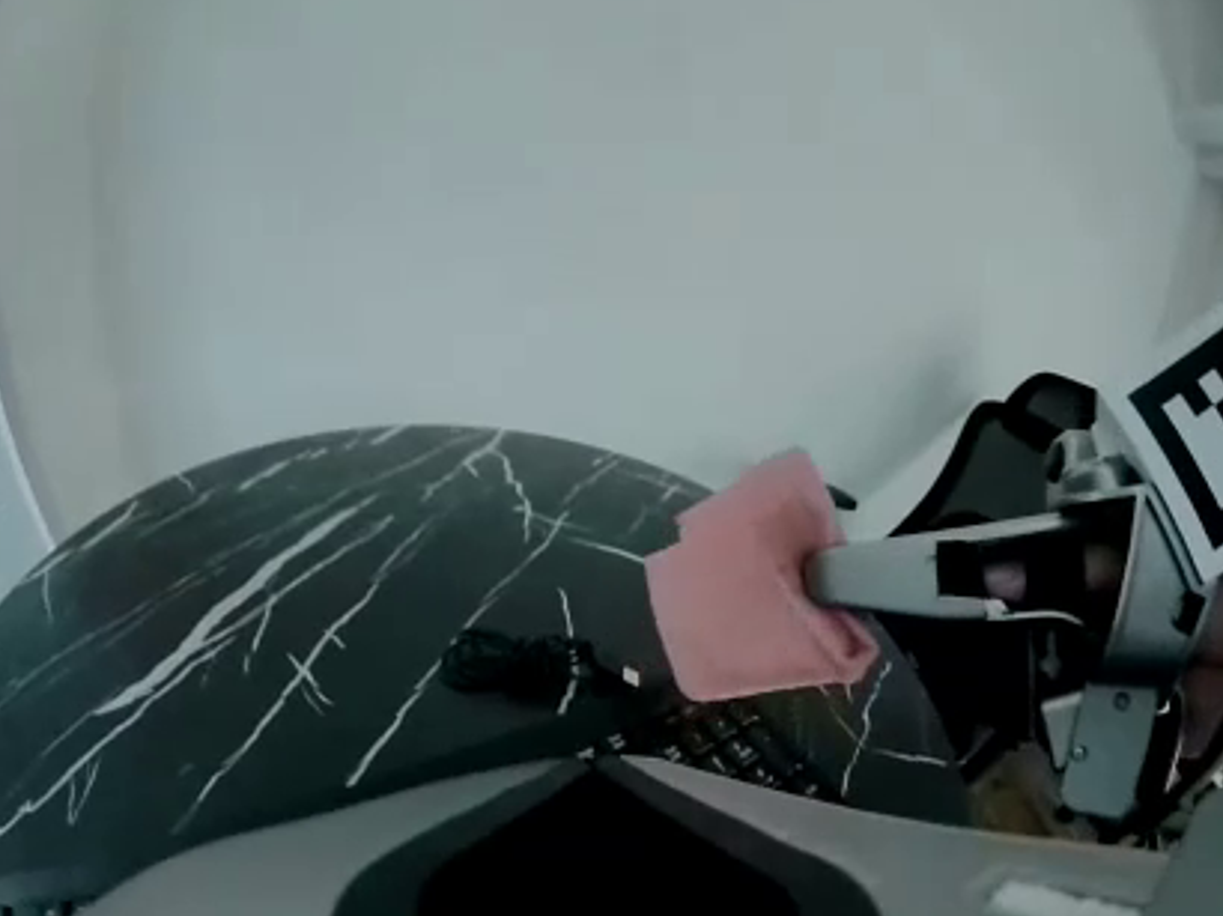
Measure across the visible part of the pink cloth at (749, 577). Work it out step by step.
Actual size ≈ 9.8 cm
Edge pixels: (723, 491), (783, 687)
Size in pixels = √((783 − 723)² + (687 − 491)²) = 205 px
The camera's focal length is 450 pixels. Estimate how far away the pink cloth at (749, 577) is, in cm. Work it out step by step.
Distance from the camera = focal length × actual size ÷ size in pixels = 450 × 9.8 ÷ 205 = 21.5 cm
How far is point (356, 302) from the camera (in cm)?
73.6
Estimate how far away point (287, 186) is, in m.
0.604
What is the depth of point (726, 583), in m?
0.209
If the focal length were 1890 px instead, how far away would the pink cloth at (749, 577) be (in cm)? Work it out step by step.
Distance from the camera = focal length × actual size ÷ size in pixels = 1890 × 9.8 ÷ 205 = 90.4 cm
